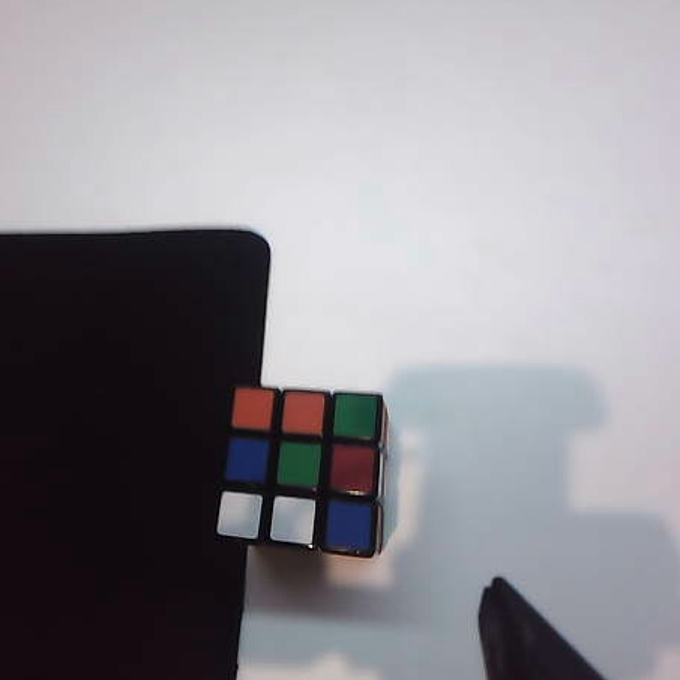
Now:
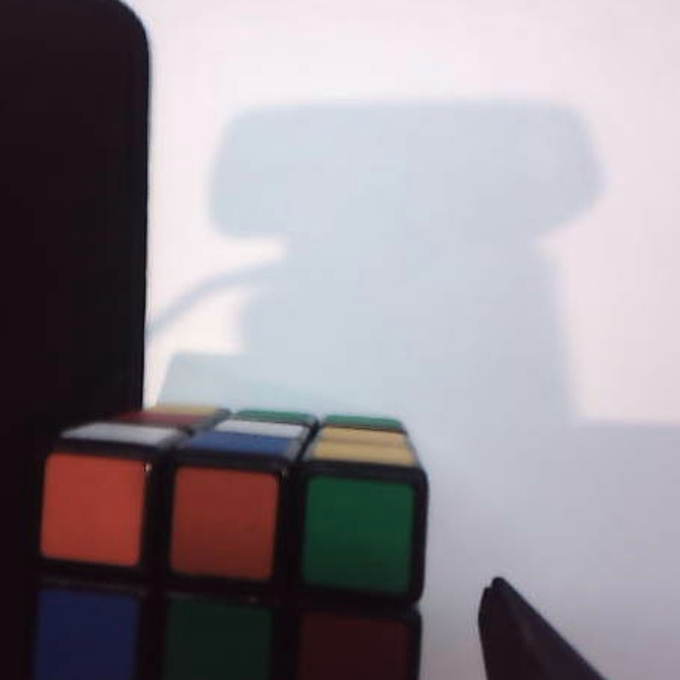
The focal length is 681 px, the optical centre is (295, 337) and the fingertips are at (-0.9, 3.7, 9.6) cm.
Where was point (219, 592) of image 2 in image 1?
[301, 439]
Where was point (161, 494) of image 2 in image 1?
[279, 402]
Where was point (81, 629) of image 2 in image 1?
[246, 455]
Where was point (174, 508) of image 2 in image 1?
[284, 407]
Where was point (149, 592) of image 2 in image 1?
[274, 440]
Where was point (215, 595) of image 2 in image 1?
[299, 440]
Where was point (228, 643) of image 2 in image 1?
[304, 458]
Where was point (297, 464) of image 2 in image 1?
[333, 392]
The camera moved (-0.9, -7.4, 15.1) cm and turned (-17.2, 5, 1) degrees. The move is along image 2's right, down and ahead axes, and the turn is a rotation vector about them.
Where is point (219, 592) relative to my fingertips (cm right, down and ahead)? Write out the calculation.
Match in image 1: (301, 439)
Lens distortion: small
With the camera's turn undone = (301, 439) rotated by (17.2, -5, -1) degrees = (241, 233)
Shift in y = 233 − 592 = -359 px
Pixels from centre = 233 − 337 = -104 px
Depth = (focal length × move down − pixels from centre × move ahead) / shift = (681 × (-7.4) − (-104) × 15.1) / (-359) = (-5039.4 − (-1570.4)) / (-359) = -3469 / (-359) = 9.7 cm
Right of the camera = (x − centre x) × depth / focal length = (219 − 295) × 9.7 / 681 = -1.1 cm
Down from the camera = (y − centre y) × depth / focal length = (592 − 337) × 9.7 / 681 = 3.6 cm
From the fingertips = (right, down, depth) − fingertips = (-1.1, 3.6, 9.7) − (-0.9, 3.7, 9.6) = (-0.2, -0.1, 0.1) cm
If I closed now, would that point be between the fingertips? yes
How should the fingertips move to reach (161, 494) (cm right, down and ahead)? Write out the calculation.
Match in image 1: (279, 402)
Lens distortion: small
With the camera's turn undone = (279, 402) rotated by (17.2, -5, -1) degrees = (217, 196)
Shift in y = 196 − 494 = -298 px
Pixels from centre = 196 − 337 = -141 px
Depth = (focal length × move down − pixels from centre × move ahead) / shift = (681 × (-7.4) − (-141) × 15.1) / (-298) = (-5039.4 − (-2129.1)) / (-298) = -2910.3 / (-298) = 9.8 cm
Right of the camera = (x − centre x) × depth / focal length = (161 − 295) × 9.8 / 681 = -1.9 cm
Down from the camera = (y − centre y) × depth / focal length = (494 − 337) × 9.8 / 681 = 2.3 cm
From the fingertips = (right, down, depth) − fingertips = (-1.9, 2.3, 9.8) − (-0.9, 3.7, 9.6) = (-1.0, -1.4, 0.2) cm
If I closed now, would that point be between the fingertips? maybe
